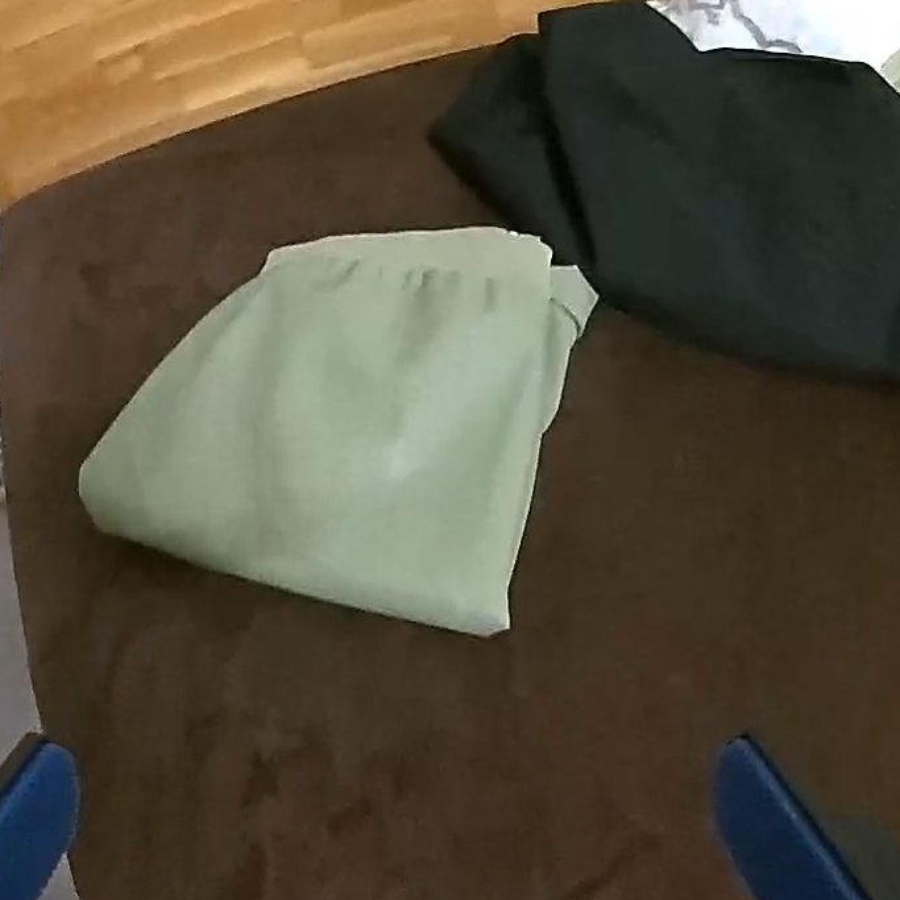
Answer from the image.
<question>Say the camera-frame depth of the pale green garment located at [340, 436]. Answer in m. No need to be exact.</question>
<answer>0.52 m.</answer>
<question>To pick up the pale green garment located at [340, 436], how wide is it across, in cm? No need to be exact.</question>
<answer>27 cm.</answer>
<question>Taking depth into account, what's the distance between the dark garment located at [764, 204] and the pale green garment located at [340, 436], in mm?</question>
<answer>416 mm.</answer>
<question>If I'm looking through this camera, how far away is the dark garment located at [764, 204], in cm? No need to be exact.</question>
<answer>60 cm.</answer>
